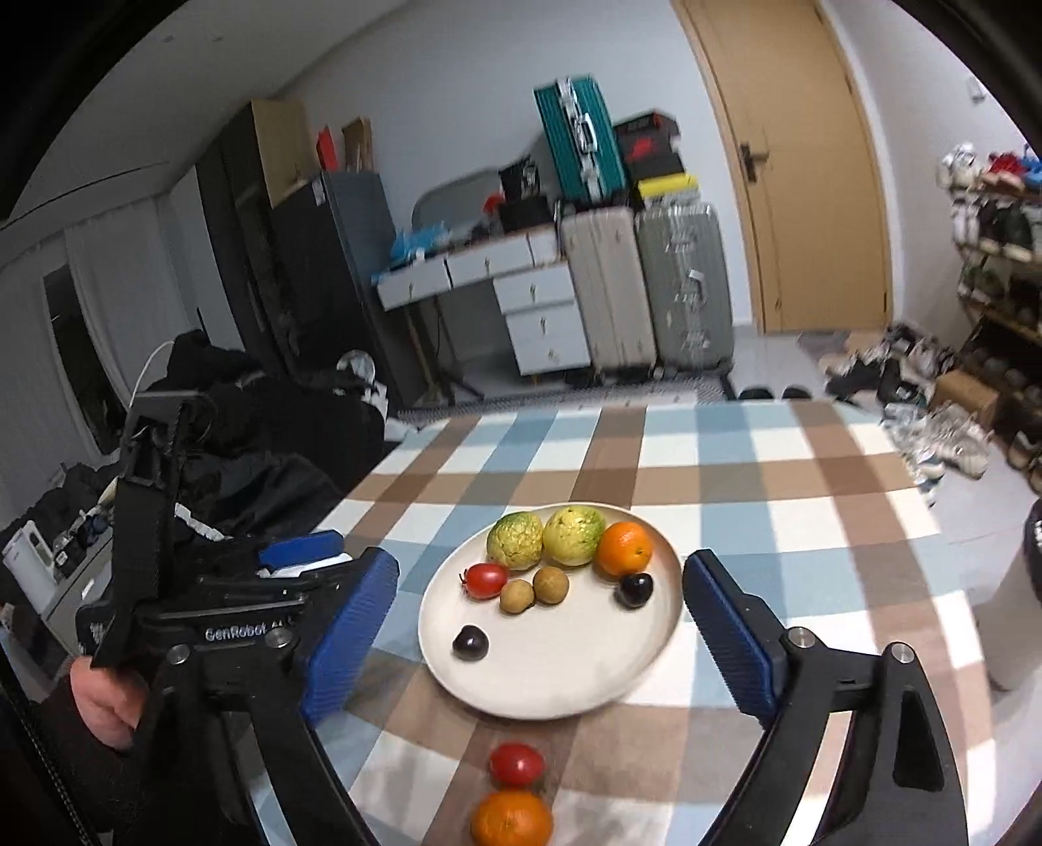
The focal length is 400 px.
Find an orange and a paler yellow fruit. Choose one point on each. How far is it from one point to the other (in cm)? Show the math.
Orange: at (624, 548), depth: about 27.4 cm
Paler yellow fruit: at (574, 535), depth: about 29.1 cm
Offset in the image plane: about 3.5 cm
Depth offset = 29.1 - 27.4 = 1.7 cm
Distance = sqrt(offset in the image plane^2 + depth offset^2) = sqrt(3.5^2 + 1.7^2) = 3.9 cm
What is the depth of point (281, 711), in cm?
5.1
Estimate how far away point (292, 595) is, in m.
0.13
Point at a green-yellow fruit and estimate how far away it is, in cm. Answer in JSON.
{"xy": [515, 539], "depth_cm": 30.4}
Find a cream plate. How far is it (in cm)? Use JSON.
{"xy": [554, 677], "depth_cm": 23.1}
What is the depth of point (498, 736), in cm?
20.2
